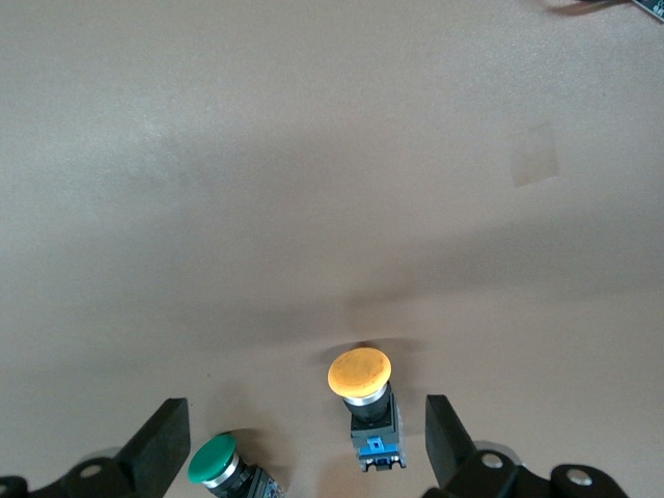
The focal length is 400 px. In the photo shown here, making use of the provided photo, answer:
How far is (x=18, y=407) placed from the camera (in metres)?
0.313

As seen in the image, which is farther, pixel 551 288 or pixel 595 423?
pixel 595 423

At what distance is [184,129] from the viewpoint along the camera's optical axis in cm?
22.8

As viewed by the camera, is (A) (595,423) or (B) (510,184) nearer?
(B) (510,184)

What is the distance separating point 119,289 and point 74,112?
0.370 ft

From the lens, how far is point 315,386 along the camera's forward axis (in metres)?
0.281

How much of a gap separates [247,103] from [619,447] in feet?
1.078

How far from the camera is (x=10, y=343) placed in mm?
292

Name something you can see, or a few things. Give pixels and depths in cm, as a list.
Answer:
- green button [223,467]: 28.0 cm
- yellow-orange button [364,399]: 23.6 cm

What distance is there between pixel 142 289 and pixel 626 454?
34.7 centimetres

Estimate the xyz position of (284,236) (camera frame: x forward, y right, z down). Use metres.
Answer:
(0.244, -0.031, -0.011)

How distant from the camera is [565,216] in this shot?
224 millimetres

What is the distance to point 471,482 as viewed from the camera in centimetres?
9.5

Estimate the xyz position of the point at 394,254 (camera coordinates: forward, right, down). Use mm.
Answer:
(242, 36, 1)

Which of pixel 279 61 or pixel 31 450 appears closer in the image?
pixel 279 61

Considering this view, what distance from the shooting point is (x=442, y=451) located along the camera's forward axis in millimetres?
126

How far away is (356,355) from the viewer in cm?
25.3
